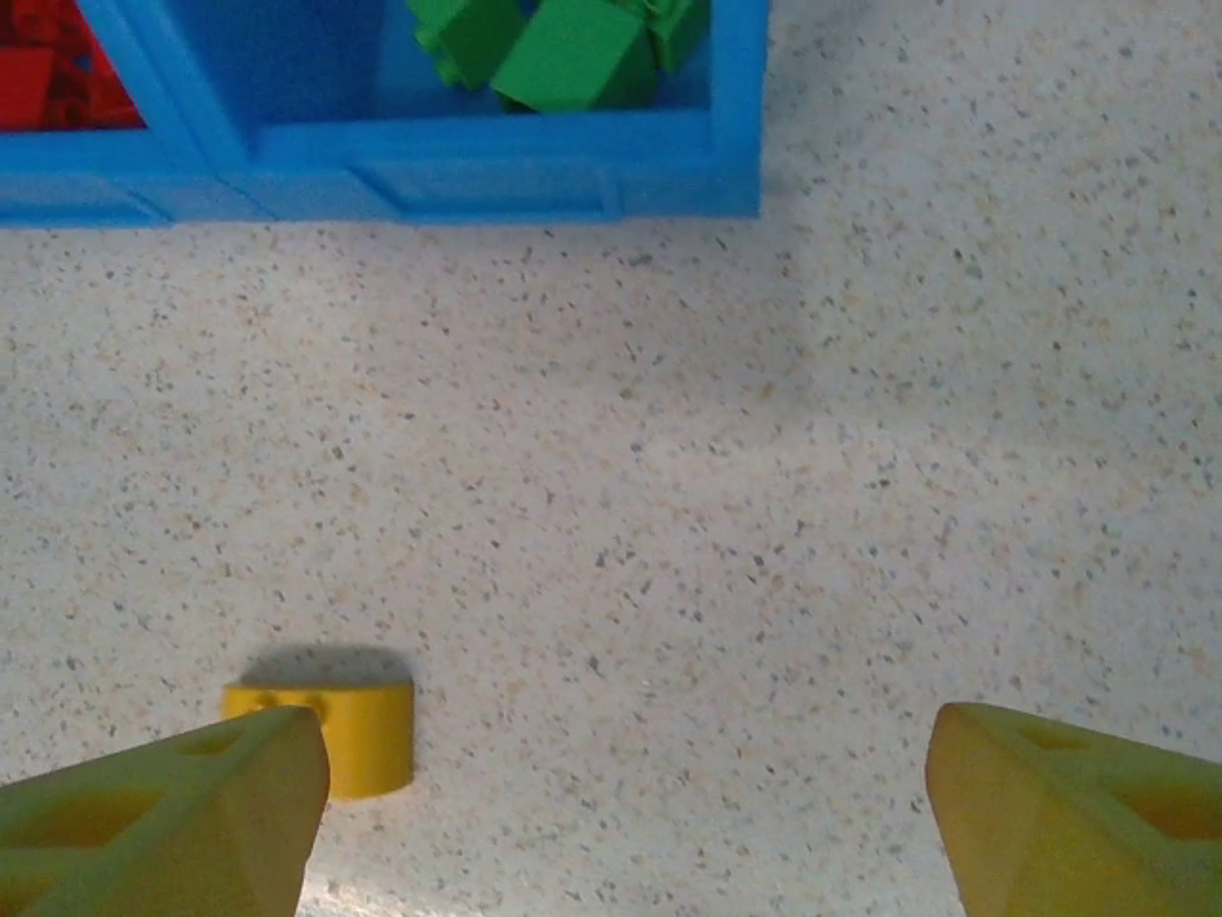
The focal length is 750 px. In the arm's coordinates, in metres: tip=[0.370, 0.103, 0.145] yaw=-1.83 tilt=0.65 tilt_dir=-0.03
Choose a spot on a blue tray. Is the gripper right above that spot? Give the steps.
Blue tray: pixel (495, 188)
Where the gripper would land: (699, 655)
Error right in the image ≈ -0.051 m
Error up in the image ≈ 0.132 m
Image right, in the arm's axes = (cos(yaw), sin(yaw)) = (cos(-1.83), sin(-1.83)) = (-0.256, -0.967)
Image up, in the arm's axes = (-sin(yaw), cos(yaw)) = (0.967, -0.256)
Move = error right * image right + error up * image up = -0.051 * (-0.256, -0.967) + 0.132 * (0.967, -0.256) = (0.141, 0.016) m
Target = tip + move = (0.370, 0.103) + (0.141, 0.016) = (0.511, 0.119) m
Length of the move = sqrt(0.141^2 + 0.016^2) = 0.142 m
Lined up (within 0.02 m)? 0.142 >= 0.02, so no
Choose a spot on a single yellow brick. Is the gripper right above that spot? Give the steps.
Single yellow brick: pixel (352, 736)
Where the gripper would land: (699, 655)
Error right in the image ≈ -0.103 m
Error up in the image ≈ -0.023 m
Image right, in the arm's axes = (cos(yaw), sin(yaw)) = (cos(-1.83), sin(-1.83)) = (-0.256, -0.967)
Image up, in the arm's axes = (-sin(yaw), cos(yaw)) = (0.967, -0.256)
Move = error right * image right + error up * image up = -0.103 * (-0.256, -0.967) + (-0.023) * (0.967, -0.256) = (0.004, 0.105) m
Target = tip + move = (0.370, 0.103) + (0.004, 0.105) = (0.374, 0.208) m
Length of the move = sqrt(0.004^2 + 0.105^2) = 0.105 m
Lined up (within 0.02 m)? 0.105 >= 0.02, so no
